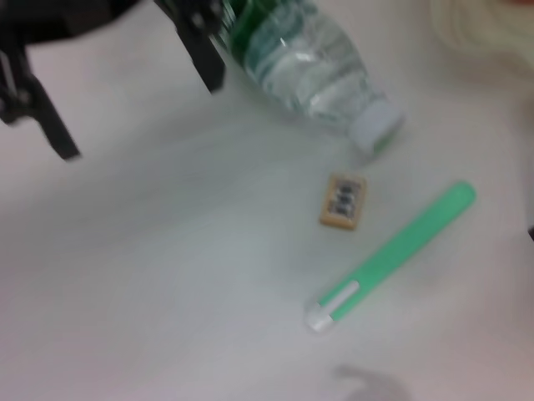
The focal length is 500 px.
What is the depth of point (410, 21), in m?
0.349
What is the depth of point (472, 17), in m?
0.341
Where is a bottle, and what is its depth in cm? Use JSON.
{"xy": [309, 63], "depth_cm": 29.1}
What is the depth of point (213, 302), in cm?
30.6
